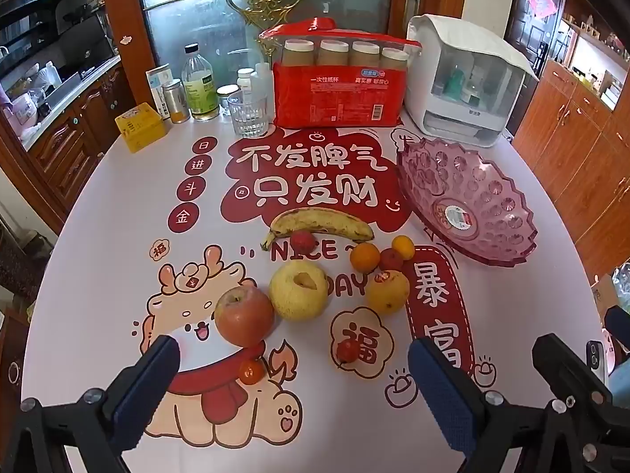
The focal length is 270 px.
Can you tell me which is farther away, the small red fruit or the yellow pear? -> The small red fruit, by depth.
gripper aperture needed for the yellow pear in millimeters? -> 66 mm wide.
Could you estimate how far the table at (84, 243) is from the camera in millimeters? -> Its depth is about 405 mm.
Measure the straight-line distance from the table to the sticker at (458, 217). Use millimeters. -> They're about 681 mm apart.
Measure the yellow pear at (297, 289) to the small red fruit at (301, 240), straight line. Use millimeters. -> I'd say 92 mm.
